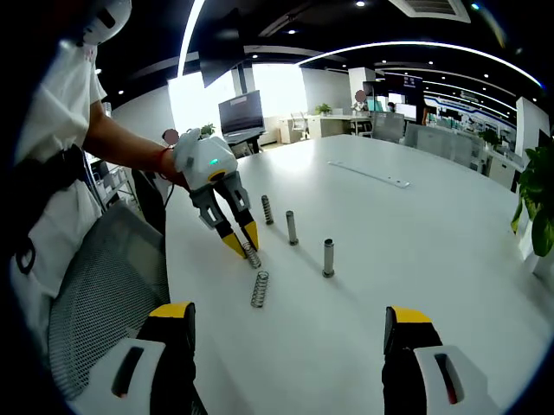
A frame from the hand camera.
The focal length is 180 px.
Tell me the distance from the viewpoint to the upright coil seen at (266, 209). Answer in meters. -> 0.34 meters
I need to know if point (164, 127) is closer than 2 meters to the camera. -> no
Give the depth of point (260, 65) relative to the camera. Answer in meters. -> 3.33 meters
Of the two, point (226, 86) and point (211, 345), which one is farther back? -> point (226, 86)
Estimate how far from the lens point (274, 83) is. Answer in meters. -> 3.71 meters
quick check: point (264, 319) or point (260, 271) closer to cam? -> point (264, 319)
